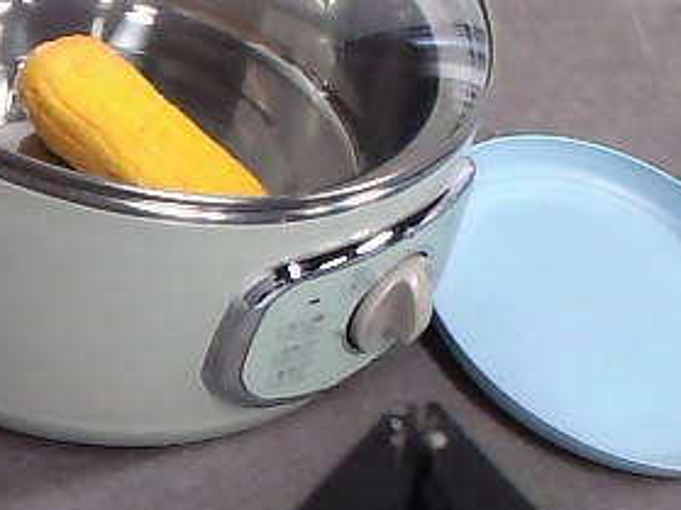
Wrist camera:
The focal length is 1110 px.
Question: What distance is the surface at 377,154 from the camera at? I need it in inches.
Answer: 18.1 inches.

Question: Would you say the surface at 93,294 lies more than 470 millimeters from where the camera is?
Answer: No.

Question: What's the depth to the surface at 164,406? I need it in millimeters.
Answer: 372 millimeters.

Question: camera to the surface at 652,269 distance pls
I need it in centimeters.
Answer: 54.5 centimeters.

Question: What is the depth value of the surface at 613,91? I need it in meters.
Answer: 0.661 meters.

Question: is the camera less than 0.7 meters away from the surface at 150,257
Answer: Yes.

